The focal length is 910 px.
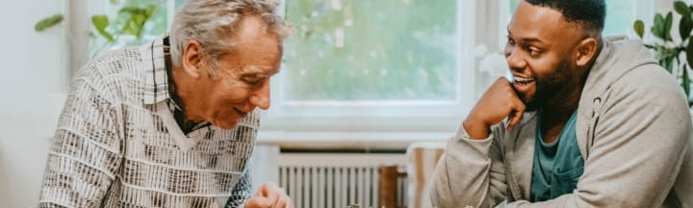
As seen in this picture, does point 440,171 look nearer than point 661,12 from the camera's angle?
Yes

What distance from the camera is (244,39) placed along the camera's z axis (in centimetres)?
162

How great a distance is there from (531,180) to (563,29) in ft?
1.21

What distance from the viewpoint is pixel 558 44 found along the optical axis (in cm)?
192

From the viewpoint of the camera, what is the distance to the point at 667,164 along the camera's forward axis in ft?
5.82

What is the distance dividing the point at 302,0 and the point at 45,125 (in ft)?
3.99

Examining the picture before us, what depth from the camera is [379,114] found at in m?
4.16

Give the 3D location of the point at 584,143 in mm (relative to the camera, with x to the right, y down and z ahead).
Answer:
(500, 82, 1905)

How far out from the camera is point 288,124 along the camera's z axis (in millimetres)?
4142

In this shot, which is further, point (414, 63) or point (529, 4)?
point (414, 63)

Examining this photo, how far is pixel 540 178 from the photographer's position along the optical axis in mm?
2034

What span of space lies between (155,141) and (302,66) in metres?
2.50

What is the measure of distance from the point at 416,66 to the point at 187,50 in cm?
262

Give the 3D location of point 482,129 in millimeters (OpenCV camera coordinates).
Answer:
(307, 58, 2053)

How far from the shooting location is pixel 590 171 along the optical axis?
72.1 inches

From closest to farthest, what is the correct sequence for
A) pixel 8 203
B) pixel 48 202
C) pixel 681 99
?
pixel 48 202 < pixel 681 99 < pixel 8 203

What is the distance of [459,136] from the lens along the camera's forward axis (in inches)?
81.6

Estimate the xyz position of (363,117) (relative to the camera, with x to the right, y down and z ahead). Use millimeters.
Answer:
(76, 59, 4128)

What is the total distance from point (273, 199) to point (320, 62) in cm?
243

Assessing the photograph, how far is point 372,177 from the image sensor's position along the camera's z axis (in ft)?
13.1

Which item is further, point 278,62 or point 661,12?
point 661,12

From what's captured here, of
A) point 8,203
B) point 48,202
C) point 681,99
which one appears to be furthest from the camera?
point 8,203

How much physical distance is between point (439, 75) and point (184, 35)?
265cm
